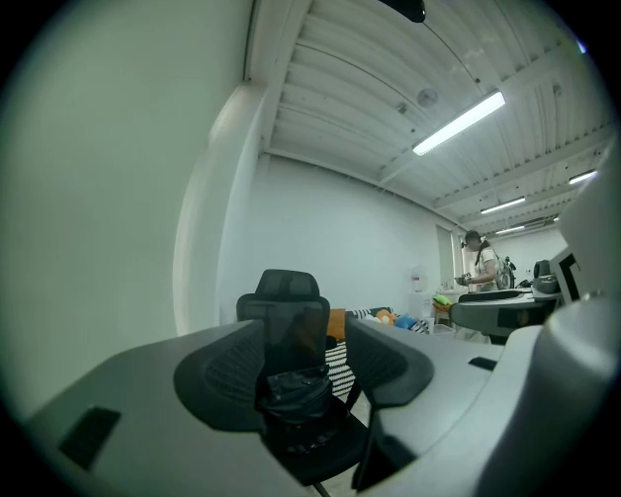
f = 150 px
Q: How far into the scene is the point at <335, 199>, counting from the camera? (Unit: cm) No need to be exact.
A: It's about 223 cm away.
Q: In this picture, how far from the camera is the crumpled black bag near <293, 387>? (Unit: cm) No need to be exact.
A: Somewhere near 55 cm.
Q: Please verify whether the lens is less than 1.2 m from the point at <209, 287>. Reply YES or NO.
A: YES
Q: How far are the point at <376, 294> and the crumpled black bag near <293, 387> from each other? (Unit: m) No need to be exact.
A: Estimated: 2.03 m.
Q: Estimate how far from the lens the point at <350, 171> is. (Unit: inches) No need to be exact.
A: The depth is 88 in.
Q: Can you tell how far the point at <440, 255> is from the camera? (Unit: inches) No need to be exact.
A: It's 125 in away.
